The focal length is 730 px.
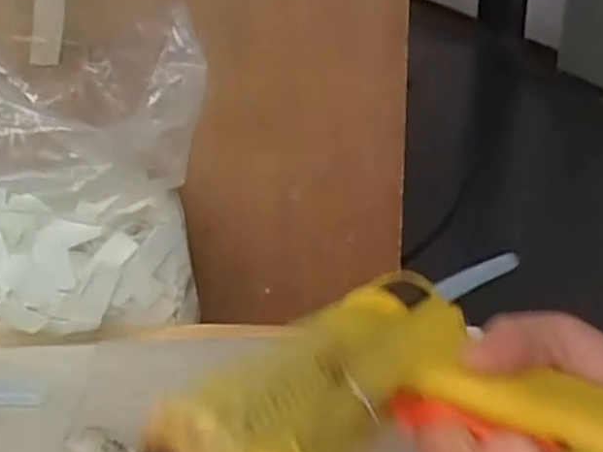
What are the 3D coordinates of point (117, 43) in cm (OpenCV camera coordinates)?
(-12.5, -12.4, 49.3)

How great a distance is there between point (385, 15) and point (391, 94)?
6.4 centimetres

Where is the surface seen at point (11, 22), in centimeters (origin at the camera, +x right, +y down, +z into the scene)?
(-18.9, -13.2, 47.4)

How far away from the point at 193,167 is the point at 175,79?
91 mm

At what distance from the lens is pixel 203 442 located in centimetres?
20.7

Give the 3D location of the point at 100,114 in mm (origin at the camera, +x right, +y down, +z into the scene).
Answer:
(-140, -78, 510)

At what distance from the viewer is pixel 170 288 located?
506mm

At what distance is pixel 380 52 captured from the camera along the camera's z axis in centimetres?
58.1

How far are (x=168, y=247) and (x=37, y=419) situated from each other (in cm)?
14.1

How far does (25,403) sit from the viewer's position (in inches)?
17.17

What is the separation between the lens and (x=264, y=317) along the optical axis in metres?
0.60

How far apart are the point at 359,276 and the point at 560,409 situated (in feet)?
1.14

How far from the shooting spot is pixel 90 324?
0.47 metres

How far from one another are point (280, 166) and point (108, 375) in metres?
0.20

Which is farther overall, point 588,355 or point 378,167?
point 378,167

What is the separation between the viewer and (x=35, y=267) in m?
0.45

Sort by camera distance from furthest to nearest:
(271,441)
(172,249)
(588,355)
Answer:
(172,249), (588,355), (271,441)

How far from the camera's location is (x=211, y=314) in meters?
0.59

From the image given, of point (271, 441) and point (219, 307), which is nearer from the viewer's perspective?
point (271, 441)

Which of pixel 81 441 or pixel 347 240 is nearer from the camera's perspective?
pixel 81 441

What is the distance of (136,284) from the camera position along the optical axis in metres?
0.49

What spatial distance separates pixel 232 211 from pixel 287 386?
331 mm

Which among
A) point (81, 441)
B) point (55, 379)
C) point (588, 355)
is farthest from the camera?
point (55, 379)
